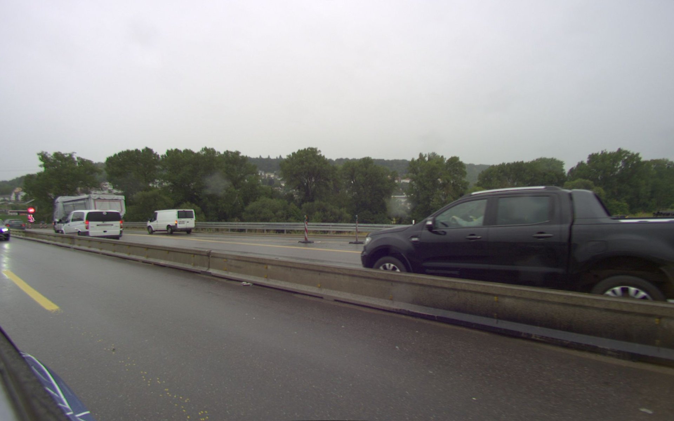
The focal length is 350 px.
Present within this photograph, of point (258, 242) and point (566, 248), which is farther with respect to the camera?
point (258, 242)

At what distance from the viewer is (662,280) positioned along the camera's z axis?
158 inches

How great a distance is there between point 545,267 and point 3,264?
50.1ft

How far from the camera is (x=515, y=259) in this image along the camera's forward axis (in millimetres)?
4759

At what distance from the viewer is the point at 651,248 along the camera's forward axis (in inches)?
154

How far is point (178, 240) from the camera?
23.6 m

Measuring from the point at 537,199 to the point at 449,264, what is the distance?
5.61 feet

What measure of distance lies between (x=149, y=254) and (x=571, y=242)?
11.0 metres

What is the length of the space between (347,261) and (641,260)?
26.5 feet

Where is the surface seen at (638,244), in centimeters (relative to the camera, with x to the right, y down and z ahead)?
(350, 39, 400)

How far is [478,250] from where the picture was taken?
16.8ft

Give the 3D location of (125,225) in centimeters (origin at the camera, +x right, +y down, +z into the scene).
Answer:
(-1133, 88, 1924)

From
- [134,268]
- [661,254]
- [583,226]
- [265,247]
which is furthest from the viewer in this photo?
[265,247]

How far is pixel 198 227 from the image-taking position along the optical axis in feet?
96.9

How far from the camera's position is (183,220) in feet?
93.6

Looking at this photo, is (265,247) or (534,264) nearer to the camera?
(534,264)

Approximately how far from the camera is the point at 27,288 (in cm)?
745

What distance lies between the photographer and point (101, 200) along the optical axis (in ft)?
92.2

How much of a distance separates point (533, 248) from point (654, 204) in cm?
132

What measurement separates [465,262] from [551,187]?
1.53 m

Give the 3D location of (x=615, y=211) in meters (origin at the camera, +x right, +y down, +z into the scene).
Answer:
(3.38, 0.02, 4.17)

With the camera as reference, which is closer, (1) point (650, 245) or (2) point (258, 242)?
(1) point (650, 245)

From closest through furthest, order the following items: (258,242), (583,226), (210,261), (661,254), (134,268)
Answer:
(661,254) → (583,226) → (210,261) → (134,268) → (258,242)
